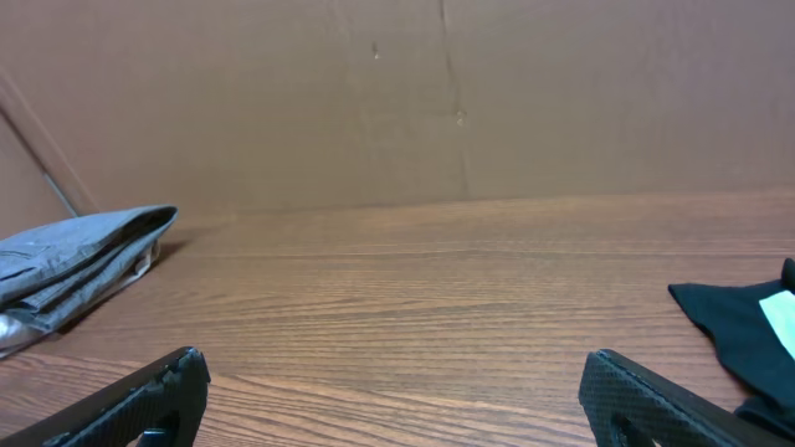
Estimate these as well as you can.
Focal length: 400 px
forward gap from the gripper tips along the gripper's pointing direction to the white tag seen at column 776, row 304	181 mm.
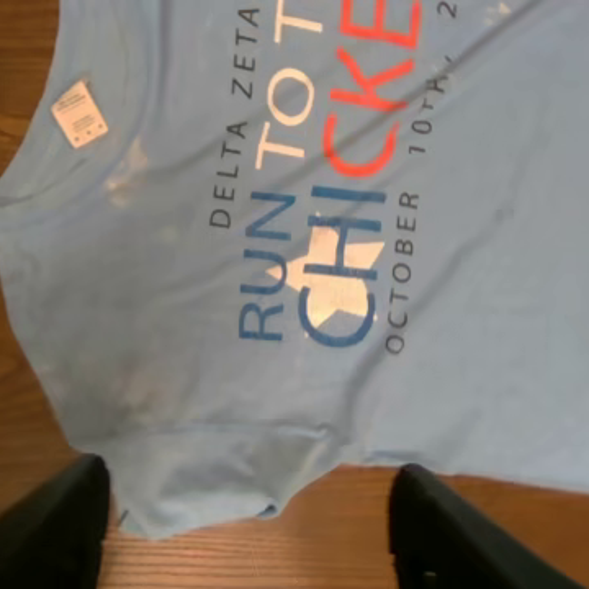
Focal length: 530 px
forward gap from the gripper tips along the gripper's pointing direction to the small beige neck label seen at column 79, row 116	287 mm.
